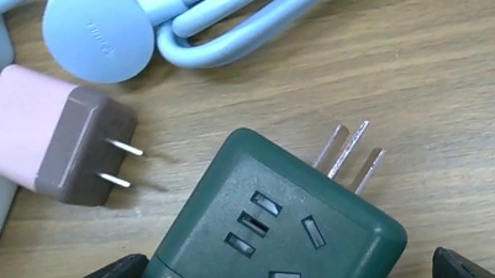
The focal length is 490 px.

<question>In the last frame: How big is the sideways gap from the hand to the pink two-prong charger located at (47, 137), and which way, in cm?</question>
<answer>left 8.5</answer>
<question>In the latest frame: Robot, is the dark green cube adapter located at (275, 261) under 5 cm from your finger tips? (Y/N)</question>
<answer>Y.</answer>
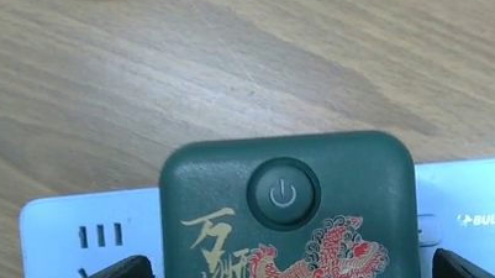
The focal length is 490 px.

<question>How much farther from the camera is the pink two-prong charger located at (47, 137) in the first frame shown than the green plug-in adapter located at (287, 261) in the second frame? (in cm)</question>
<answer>6.4</answer>
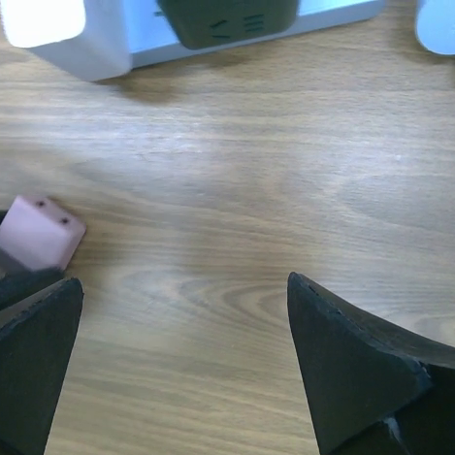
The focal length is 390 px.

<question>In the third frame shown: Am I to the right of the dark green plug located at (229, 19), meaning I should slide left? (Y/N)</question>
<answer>N.</answer>
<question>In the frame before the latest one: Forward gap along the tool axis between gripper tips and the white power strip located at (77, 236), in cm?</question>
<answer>1.8</answer>
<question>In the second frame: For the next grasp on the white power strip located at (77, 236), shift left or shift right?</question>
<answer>left</answer>
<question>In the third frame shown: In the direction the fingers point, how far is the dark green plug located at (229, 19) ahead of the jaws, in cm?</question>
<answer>8.7</answer>
